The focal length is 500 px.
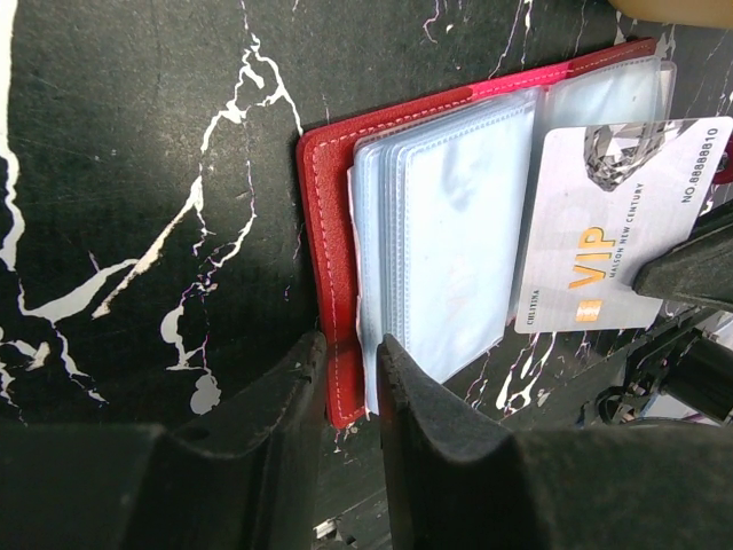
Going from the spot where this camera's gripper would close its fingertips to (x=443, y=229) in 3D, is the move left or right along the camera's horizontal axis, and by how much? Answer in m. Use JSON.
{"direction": "right", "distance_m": 0.027}

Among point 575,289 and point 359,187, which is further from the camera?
point 575,289

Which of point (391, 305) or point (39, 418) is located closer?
point (39, 418)

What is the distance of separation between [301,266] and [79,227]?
0.055m

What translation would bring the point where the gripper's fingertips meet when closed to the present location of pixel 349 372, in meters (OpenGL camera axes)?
(0.000, -0.012, -0.007)

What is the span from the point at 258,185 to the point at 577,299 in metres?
0.131

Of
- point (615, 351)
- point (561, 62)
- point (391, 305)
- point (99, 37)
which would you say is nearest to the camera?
point (99, 37)

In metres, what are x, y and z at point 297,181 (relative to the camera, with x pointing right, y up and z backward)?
(-0.017, 0.023, -0.120)

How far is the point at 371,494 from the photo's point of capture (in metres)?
0.219

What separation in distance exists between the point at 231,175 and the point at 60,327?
0.155 ft

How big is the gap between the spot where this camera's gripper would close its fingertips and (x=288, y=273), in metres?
0.031

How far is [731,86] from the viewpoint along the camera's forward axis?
26.9cm

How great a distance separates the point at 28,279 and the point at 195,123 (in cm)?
4.4

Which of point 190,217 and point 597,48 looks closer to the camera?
point 190,217

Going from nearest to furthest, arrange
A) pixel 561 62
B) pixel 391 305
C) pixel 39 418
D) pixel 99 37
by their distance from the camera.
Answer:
pixel 99 37, pixel 39 418, pixel 391 305, pixel 561 62

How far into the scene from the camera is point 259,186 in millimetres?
114

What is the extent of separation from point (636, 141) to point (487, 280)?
6.1 centimetres

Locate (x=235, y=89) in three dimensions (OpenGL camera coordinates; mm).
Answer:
(-27, 38, -101)

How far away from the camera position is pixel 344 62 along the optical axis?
0.114 metres

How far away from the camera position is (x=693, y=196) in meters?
0.158

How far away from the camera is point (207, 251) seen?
0.113 metres

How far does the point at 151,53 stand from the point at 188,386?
79 millimetres

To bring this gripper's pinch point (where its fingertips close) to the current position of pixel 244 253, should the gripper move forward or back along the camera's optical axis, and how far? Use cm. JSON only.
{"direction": "back", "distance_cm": 2.9}

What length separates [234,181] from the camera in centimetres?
11.0

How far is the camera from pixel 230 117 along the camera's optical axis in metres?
0.103

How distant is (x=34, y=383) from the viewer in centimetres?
10.1

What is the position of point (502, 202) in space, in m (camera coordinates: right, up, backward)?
(0.042, 0.023, -0.156)
